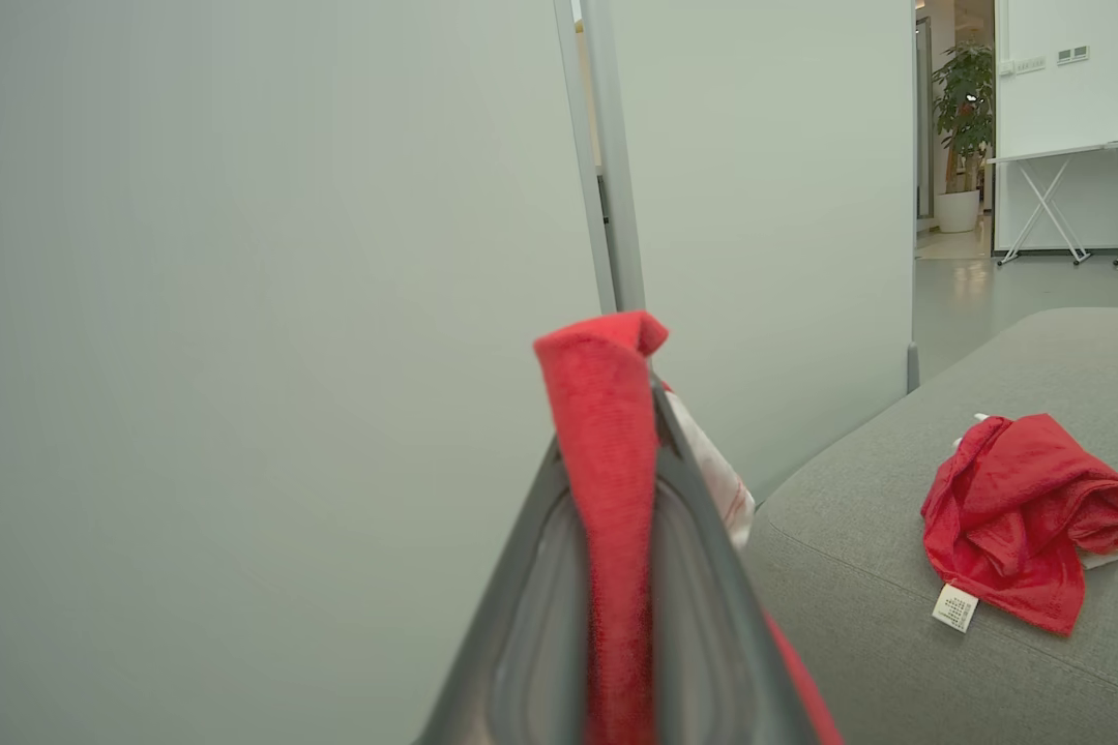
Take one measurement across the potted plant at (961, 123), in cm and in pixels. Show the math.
Actual span ≈ 144.5 cm
Edge pixels: (960, 231), (963, 43)
Span in pixels = √((963 − 960)² + (231 − 43)²) = 188 px
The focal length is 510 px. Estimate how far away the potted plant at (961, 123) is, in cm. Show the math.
Distance = focal length × actual span ÷ span in pixels = 510 × 144.5 ÷ 188 = 392.0 cm
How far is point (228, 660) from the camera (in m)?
0.474
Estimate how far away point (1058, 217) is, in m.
2.832
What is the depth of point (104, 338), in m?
0.393
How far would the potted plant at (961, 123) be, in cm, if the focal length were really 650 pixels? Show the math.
Distance = focal length × actual span ÷ span in pixels = 650 × 144.5 ÷ 188 = 499.6 cm
